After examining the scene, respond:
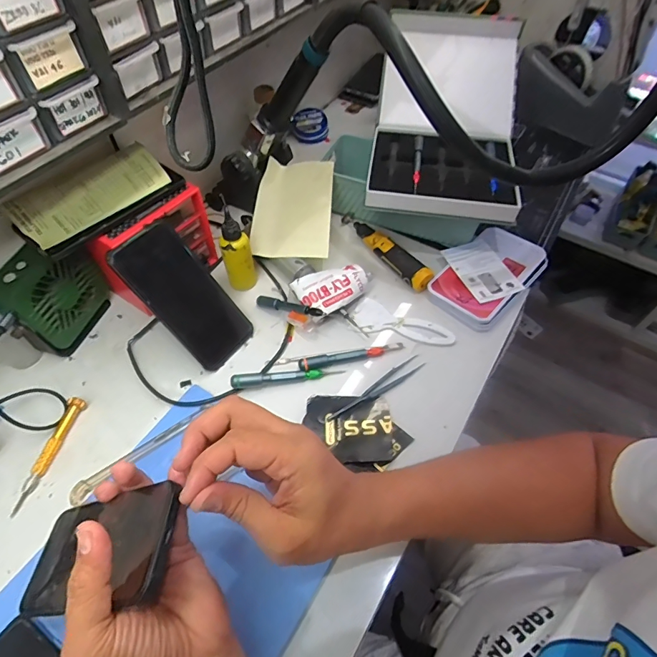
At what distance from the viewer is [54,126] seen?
31.9cm

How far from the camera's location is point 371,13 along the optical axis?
1.231 ft

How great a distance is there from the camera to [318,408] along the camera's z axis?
17.76 inches

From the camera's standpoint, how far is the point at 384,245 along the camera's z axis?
0.568 meters

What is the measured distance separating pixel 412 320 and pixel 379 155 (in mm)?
231

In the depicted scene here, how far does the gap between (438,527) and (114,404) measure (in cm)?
35.0

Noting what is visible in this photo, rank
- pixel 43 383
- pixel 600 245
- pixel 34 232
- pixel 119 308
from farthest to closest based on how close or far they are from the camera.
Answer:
pixel 600 245, pixel 119 308, pixel 43 383, pixel 34 232

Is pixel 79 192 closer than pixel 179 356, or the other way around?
pixel 79 192

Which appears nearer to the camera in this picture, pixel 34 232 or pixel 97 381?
pixel 34 232

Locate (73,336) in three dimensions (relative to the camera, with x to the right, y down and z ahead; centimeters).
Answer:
(-29.2, 0.9, 48.3)

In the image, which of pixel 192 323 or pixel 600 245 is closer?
pixel 192 323

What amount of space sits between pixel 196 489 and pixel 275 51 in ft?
2.099

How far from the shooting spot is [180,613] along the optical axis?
27.0cm

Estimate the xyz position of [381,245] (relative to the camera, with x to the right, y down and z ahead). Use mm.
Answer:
(72, -112, 570)

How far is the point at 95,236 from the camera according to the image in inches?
17.07

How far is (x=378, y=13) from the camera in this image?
0.375 m

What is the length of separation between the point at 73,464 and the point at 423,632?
46.0 centimetres

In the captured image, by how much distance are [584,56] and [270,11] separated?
0.645m

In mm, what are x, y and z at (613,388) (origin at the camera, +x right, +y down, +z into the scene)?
(917, 192, 1356)

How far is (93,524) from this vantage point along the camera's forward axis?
240 mm

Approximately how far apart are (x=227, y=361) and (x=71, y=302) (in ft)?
0.610

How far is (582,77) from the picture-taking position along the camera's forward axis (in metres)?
0.794

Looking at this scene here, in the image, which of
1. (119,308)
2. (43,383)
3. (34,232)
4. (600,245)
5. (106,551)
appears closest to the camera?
(106,551)
